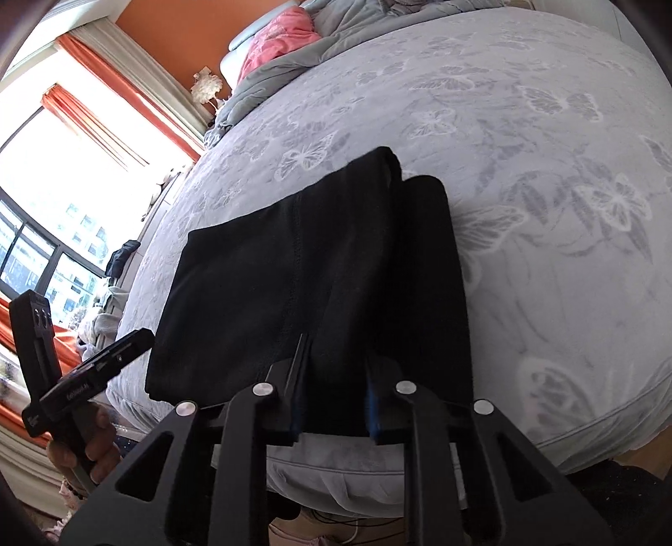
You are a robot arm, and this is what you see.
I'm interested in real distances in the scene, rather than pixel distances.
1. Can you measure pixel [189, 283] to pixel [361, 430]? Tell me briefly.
~9.0 in
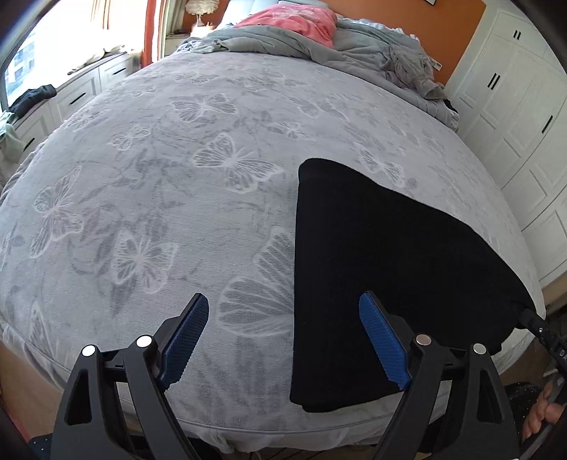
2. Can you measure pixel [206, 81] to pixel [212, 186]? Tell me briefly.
~15.0 in
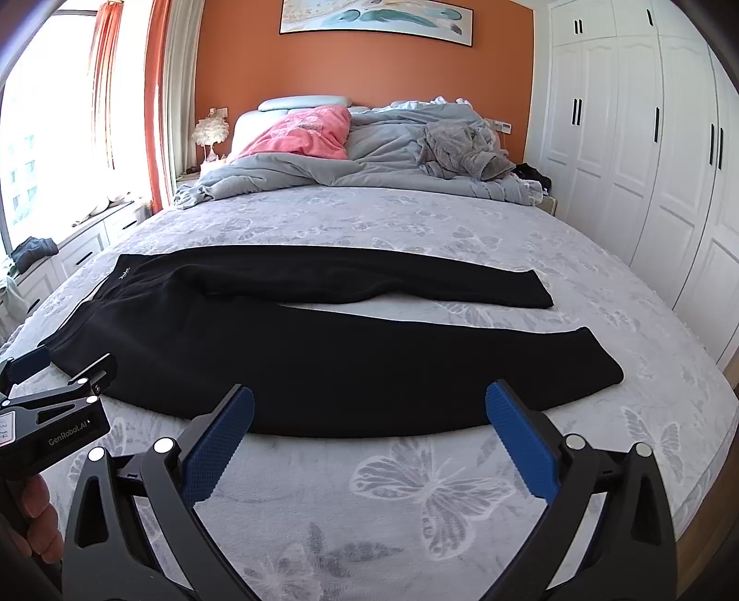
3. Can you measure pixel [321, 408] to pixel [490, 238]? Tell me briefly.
~25.2 in
